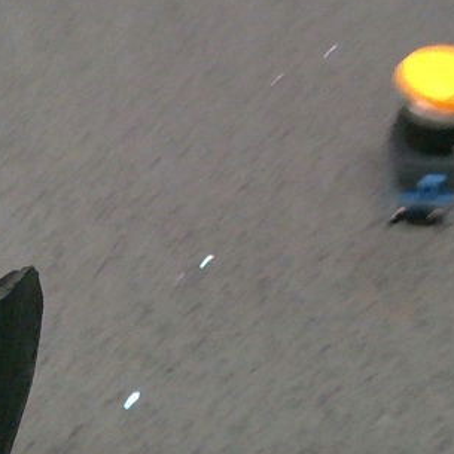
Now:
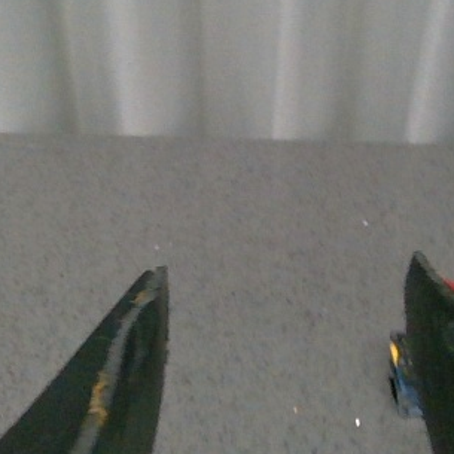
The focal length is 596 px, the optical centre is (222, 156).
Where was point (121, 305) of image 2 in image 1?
on the gripper
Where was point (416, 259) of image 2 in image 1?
on the gripper
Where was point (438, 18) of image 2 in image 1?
out of view
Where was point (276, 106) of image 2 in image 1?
out of view
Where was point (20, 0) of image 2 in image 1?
out of view
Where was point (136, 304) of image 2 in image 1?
on the gripper
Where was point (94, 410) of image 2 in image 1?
on the gripper
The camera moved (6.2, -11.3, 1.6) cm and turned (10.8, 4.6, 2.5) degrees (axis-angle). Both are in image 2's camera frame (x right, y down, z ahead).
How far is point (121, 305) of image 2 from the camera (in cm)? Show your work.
In image 1: it moves with the camera, so can't triangulate
Depth by eye ≈ 8.4 cm
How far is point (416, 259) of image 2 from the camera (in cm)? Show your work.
In image 1: it moves with the camera, so can't triangulate
Depth by eye ≈ 9.9 cm
